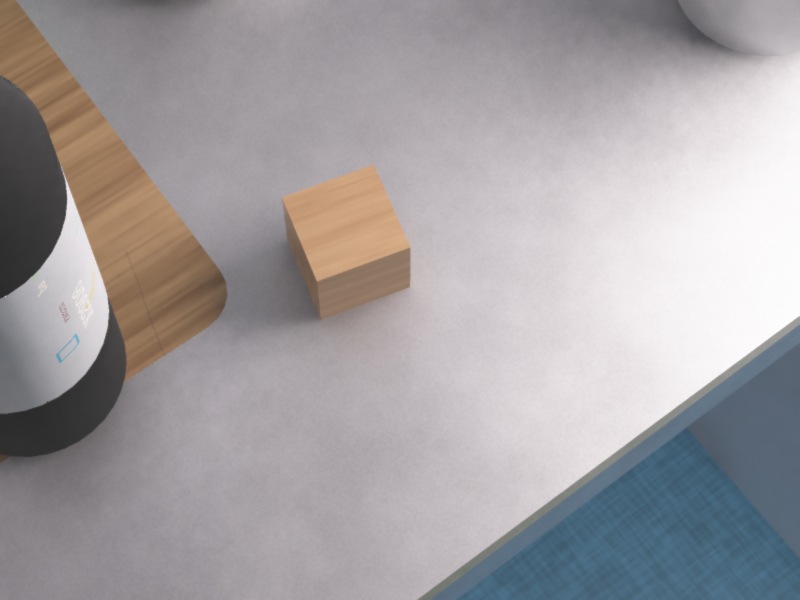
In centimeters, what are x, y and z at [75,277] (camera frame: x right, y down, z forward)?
(-8.8, -0.6, 51.0)

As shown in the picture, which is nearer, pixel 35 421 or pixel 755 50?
pixel 35 421

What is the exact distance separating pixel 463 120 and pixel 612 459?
126mm

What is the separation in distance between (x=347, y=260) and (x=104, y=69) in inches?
4.84

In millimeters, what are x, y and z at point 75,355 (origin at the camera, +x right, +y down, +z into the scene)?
(-92, 16, 538)

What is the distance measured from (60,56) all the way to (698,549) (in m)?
0.966

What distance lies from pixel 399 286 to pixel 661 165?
0.320 feet

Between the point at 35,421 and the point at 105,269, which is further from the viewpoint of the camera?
the point at 105,269

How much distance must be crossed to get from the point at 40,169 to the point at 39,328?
0.059m

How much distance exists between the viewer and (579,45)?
0.642m

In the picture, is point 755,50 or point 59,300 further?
point 755,50

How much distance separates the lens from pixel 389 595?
0.567 m

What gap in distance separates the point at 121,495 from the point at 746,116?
24.0cm

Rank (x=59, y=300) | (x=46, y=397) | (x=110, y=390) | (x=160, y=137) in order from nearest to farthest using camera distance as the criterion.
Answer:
(x=59, y=300) → (x=46, y=397) → (x=110, y=390) → (x=160, y=137)

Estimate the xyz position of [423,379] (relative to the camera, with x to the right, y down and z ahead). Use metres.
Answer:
(0.007, 0.025, 0.595)

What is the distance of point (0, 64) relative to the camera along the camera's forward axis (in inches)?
25.16

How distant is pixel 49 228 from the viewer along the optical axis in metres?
0.477

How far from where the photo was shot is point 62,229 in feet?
1.600

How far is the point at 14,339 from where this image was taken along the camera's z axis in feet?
1.652

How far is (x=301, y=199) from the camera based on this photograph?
23.04 inches

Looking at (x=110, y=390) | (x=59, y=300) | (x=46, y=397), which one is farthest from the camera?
(x=110, y=390)

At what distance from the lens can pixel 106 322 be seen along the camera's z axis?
0.556 m

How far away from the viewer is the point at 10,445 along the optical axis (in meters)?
0.575
